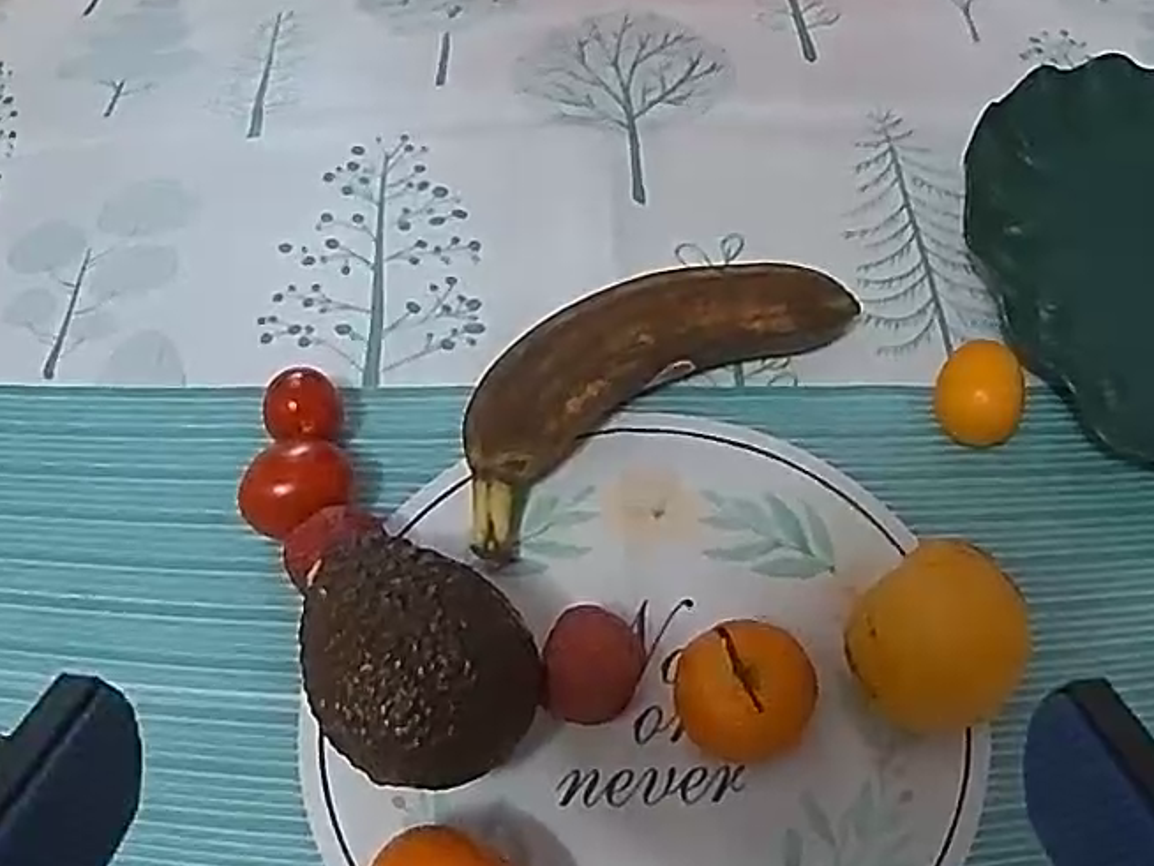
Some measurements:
(1) If the brown banana were turned to face toward the dark avocado, which way would it face in the image, left or right?
A) right B) left
Solution: B
(2) Suppose the picture is drawn on a screen starting at its top row. Which shows up first, the pink lychee or the brown banana?
A) the pink lychee B) the brown banana
Solution: B
(3) To touch the dark avocado and then the split tangerine located at (x=745, y=692), should the gripper travel to the left or right?
A) right B) left
Solution: A
